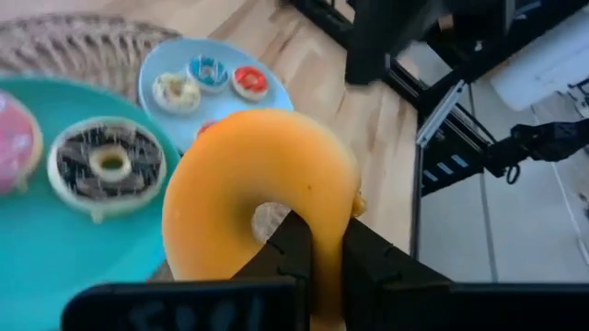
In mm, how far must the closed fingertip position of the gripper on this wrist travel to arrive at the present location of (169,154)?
204

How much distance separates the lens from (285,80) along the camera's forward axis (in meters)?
0.453

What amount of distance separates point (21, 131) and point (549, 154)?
0.825 meters

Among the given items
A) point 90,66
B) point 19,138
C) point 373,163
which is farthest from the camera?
point 373,163

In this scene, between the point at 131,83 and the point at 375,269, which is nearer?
the point at 375,269

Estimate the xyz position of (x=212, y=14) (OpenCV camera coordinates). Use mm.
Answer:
(-123, -223, 428)

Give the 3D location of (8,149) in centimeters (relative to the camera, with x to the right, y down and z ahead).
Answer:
(-18.8, -1.2, 19.2)

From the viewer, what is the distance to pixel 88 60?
297 millimetres

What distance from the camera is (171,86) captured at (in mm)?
311

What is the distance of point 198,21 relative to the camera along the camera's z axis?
1.334 ft

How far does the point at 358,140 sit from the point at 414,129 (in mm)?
193

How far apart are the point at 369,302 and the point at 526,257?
2.937 metres

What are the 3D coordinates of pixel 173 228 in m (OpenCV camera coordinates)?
(-0.044, 0.022, 0.106)

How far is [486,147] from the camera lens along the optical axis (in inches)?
26.40

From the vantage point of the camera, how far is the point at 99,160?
8.99 inches

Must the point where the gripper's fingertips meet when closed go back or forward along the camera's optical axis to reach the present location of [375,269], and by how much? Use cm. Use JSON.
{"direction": "back", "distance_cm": 4.6}

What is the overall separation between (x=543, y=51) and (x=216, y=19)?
12.833 ft

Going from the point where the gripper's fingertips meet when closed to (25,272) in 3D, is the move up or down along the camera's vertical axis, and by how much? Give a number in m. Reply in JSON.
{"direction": "down", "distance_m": 0.052}

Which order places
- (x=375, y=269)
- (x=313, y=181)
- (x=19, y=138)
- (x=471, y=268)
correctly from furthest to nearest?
(x=471, y=268) → (x=19, y=138) → (x=313, y=181) → (x=375, y=269)

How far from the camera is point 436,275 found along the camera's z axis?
63 mm

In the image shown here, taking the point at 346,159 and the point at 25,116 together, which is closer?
the point at 346,159

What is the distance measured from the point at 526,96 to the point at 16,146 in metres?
4.270

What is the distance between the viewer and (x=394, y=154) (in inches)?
20.84

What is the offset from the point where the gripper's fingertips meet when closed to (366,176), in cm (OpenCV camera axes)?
(9.7, -0.7, 35.0)

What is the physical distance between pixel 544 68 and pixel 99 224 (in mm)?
4153

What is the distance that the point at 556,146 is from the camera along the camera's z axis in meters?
0.598

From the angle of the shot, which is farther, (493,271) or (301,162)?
(493,271)
